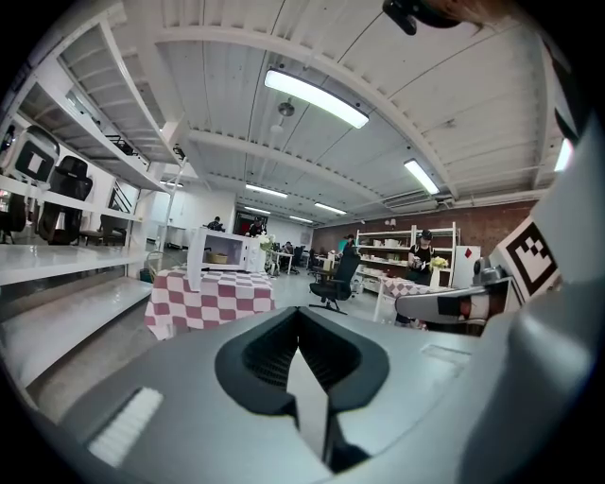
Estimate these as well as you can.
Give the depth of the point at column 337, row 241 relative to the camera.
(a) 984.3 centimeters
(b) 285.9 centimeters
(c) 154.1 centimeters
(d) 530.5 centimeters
(d)
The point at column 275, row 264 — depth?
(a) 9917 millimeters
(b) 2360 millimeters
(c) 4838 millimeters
(c)
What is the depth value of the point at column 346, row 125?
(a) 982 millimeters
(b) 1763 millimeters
(b)
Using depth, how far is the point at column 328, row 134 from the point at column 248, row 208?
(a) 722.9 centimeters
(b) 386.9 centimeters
(b)
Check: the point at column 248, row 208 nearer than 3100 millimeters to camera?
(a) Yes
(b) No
(b)
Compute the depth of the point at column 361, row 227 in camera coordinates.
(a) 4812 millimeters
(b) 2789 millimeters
(a)
